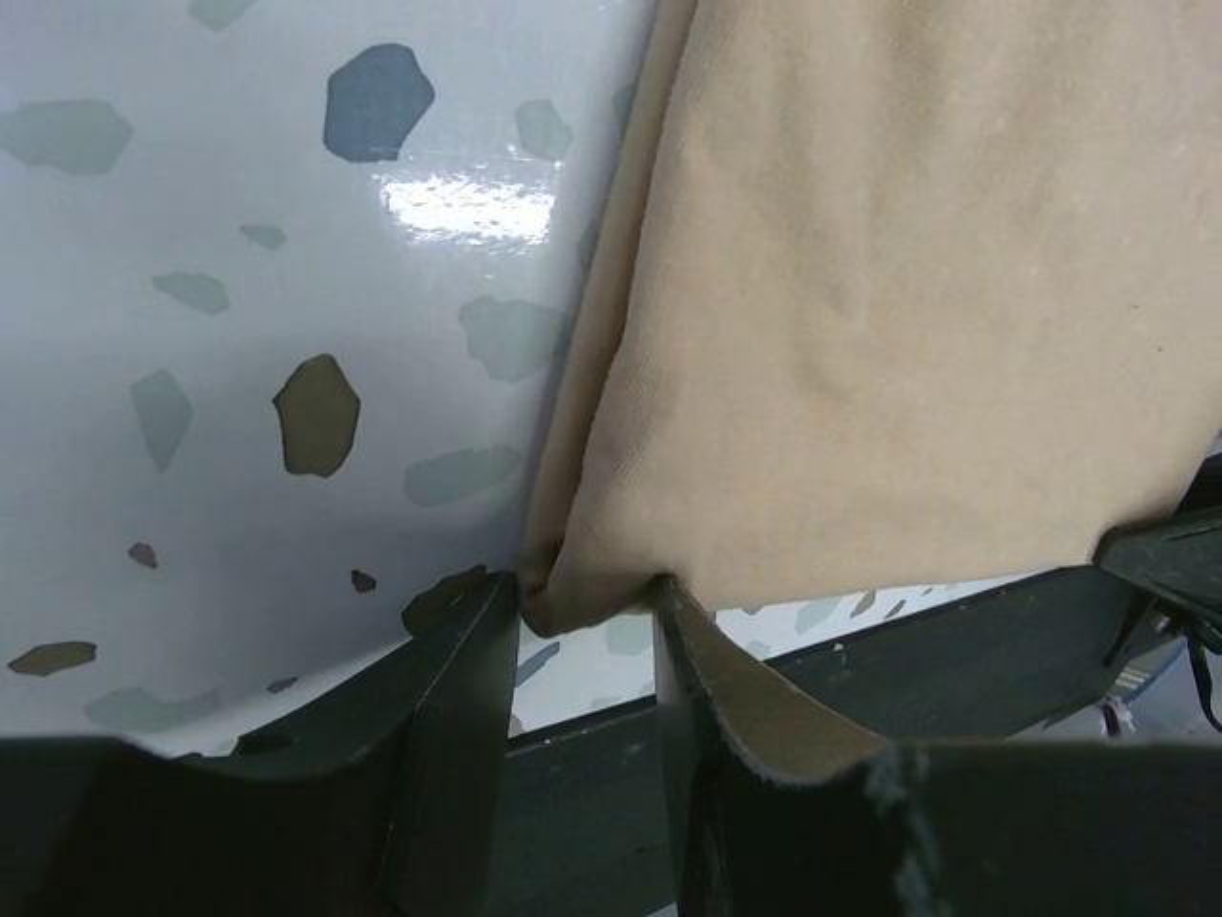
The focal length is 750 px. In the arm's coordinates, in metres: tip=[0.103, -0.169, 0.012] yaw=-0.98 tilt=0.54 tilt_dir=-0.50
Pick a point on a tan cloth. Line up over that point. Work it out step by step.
Tan cloth: at (898, 342)
Spot straight below the gripper: (582, 587)
Error right in the image ≈ 0.075 m
Error up in the image ≈ 0.038 m
Image right, in the arm's axes = (cos(yaw), sin(yaw)) = (cos(-0.98), sin(-0.98)) = (0.557, -0.830)
Image up, in the arm's axes = (-sin(yaw), cos(yaw)) = (0.830, 0.557)
Move = error right × image right + error up × image up = 0.075 × (0.557, -0.830) + 0.038 × (0.830, 0.557) = (0.073, -0.041) m
New position = tip + move = (0.103, -0.169) + (0.073, -0.041) = (0.176, -0.210) m
Distance to move = √(0.073² + (-0.041)²) = 0.084 m
Lined up already (within 0.02 m)? 0.084 ≥ 0.02, so no
